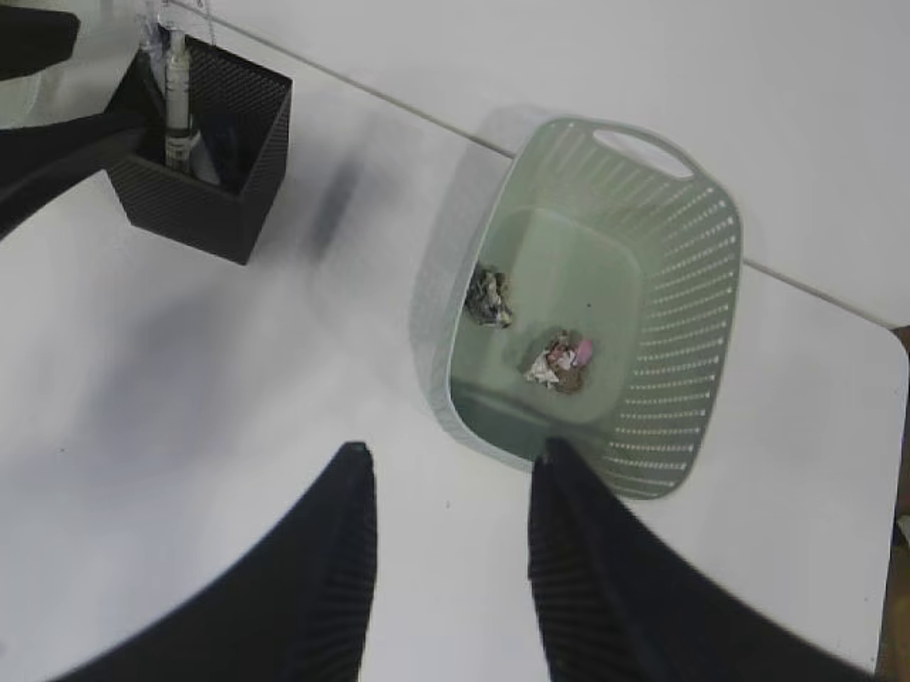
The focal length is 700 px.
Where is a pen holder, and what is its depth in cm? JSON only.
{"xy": [238, 98], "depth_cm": 38.3}
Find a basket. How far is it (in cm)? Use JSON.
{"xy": [612, 235], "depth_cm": 49.8}
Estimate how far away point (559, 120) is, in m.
0.41
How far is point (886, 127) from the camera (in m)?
0.60
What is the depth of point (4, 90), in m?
0.42
